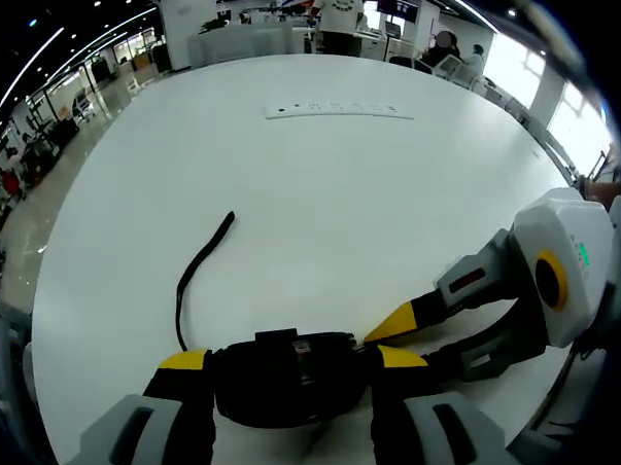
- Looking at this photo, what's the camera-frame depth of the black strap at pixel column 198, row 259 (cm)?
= 17.9
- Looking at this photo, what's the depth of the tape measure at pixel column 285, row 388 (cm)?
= 7.1
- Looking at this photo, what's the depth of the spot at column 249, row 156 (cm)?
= 26.0
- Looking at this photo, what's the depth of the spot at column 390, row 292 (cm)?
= 17.9
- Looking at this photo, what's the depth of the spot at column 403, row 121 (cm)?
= 34.9
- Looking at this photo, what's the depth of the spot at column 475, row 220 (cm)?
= 23.4
